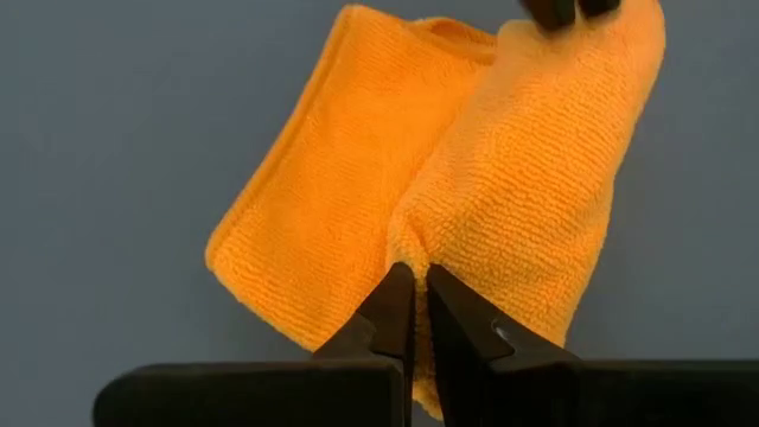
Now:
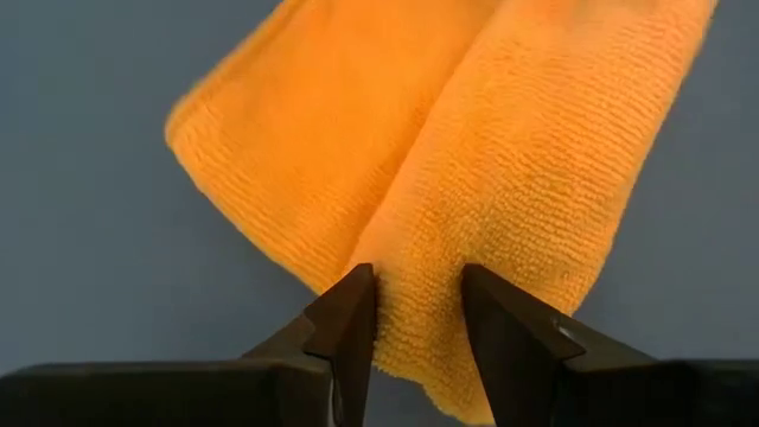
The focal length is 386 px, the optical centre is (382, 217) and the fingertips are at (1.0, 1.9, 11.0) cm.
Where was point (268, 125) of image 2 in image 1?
[289, 231]
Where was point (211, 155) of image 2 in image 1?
[246, 269]
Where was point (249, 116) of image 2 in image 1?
[272, 229]
